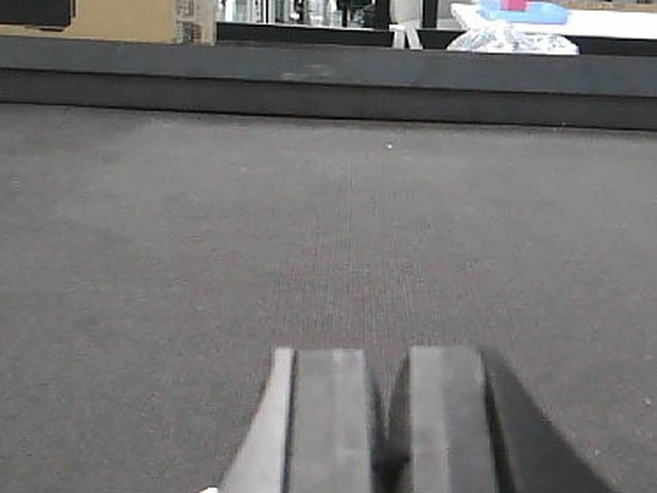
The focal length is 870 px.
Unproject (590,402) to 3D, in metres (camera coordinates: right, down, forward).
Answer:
(0.132, 0.078, 0.440)

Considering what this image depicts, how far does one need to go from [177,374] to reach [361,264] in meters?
0.17

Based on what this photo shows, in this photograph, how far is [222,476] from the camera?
1.262 feet

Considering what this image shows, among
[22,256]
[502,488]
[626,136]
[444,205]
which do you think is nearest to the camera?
[502,488]

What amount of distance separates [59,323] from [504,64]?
0.65 meters

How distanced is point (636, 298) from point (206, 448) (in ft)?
0.97

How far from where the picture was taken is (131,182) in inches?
29.18

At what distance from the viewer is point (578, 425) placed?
1.389 ft

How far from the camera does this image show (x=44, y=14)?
101.8 cm

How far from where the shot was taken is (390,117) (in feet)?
3.29

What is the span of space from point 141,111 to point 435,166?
0.39 meters

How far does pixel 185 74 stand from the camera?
99.6 centimetres

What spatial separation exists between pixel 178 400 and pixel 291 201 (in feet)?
0.96

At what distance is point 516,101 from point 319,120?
0.755 ft

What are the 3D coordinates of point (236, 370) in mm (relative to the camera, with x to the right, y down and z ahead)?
(-46, 63, 457)

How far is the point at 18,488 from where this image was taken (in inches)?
14.69

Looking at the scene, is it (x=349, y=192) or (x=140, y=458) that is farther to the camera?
(x=349, y=192)

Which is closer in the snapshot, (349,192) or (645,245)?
(645,245)

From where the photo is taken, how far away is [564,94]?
3.231 feet

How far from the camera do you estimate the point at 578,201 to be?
0.72 meters

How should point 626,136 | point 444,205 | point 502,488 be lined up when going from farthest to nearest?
point 626,136 > point 444,205 > point 502,488

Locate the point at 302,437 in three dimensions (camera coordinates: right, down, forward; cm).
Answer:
(-0.3, 2.0, 9.4)

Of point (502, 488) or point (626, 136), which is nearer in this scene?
point (502, 488)
